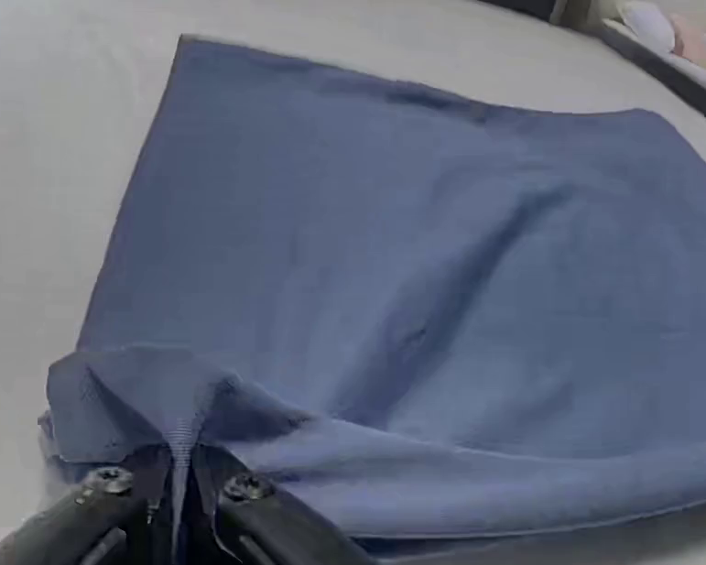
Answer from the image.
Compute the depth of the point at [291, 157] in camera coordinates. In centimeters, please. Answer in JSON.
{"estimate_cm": 29.9}

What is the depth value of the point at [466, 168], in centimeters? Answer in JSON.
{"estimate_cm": 33.6}

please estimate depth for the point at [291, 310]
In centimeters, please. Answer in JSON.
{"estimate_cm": 21.2}

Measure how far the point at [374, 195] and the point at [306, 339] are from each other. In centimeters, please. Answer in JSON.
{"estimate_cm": 11.4}

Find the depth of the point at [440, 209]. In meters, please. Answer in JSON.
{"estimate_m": 0.290}

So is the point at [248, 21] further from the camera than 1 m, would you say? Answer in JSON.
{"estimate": false}

